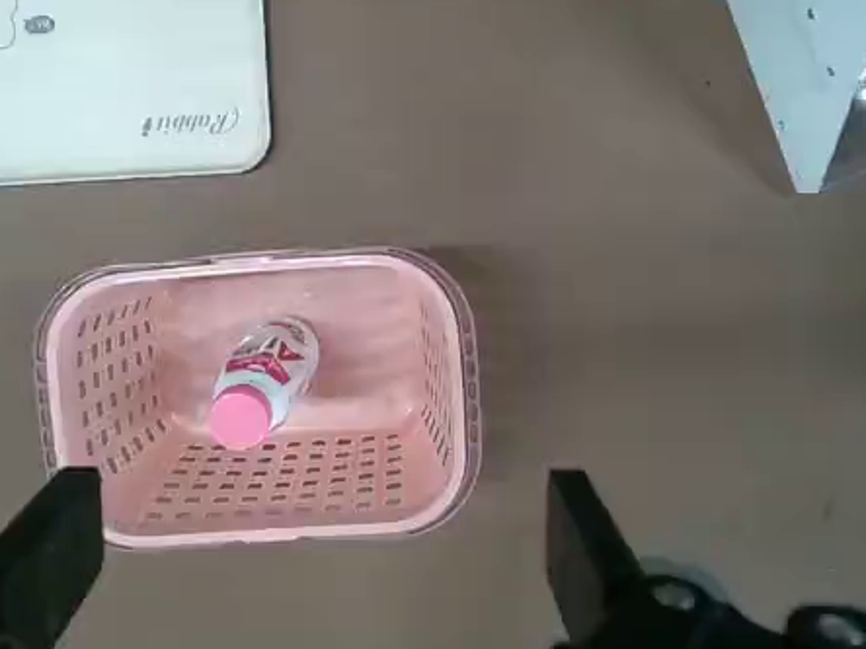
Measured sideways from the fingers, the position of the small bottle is 6.5cm to the left.
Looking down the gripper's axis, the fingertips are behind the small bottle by 34.9cm.
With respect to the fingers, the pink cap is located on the left.
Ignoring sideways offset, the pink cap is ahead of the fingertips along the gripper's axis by 30.6cm.
